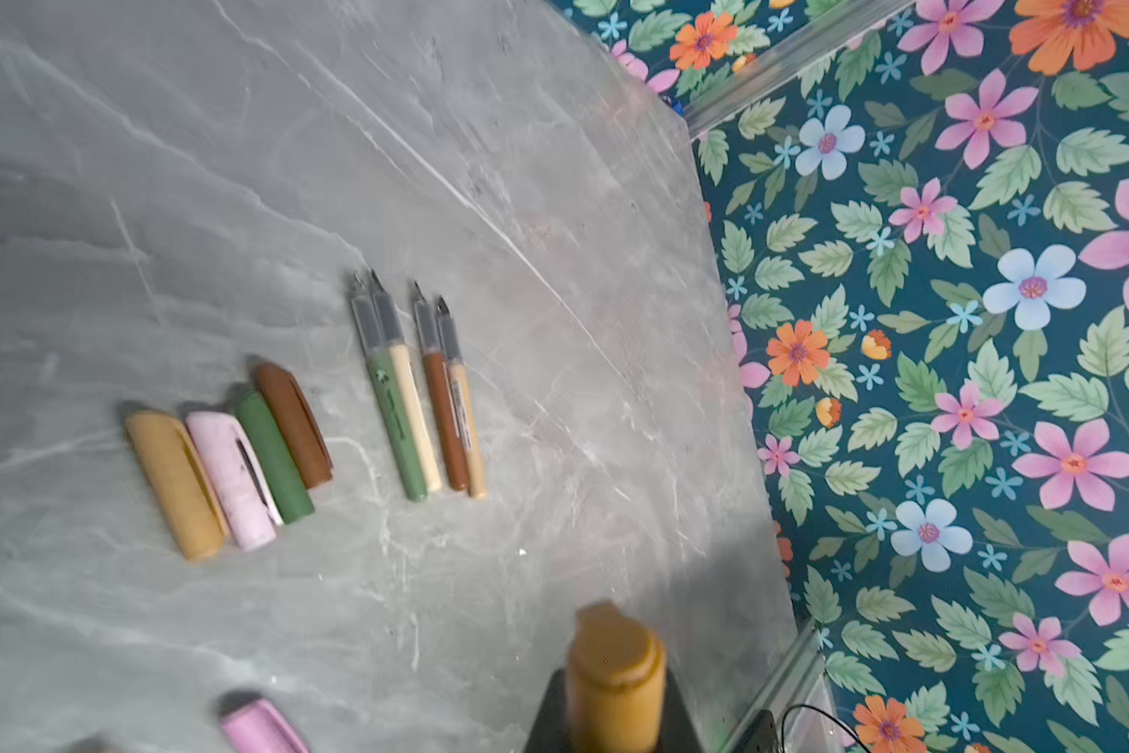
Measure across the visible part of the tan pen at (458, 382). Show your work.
Physical span ≈ 12.1 cm
Edge pixels: (443, 299), (479, 498)
Apparent span = √((479 − 443)² + (498 − 299)²) = 202 px
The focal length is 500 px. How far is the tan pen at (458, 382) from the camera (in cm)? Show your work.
Depth = focal length × physical span ÷ apparent span = 500 × 12.1 ÷ 202 = 30.0 cm
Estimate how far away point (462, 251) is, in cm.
35.0
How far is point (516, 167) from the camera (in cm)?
41.3
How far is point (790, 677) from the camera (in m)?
0.630
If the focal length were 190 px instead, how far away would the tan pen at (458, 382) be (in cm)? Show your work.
Depth = focal length × physical span ÷ apparent span = 190 × 12.1 ÷ 202 = 11.4 cm
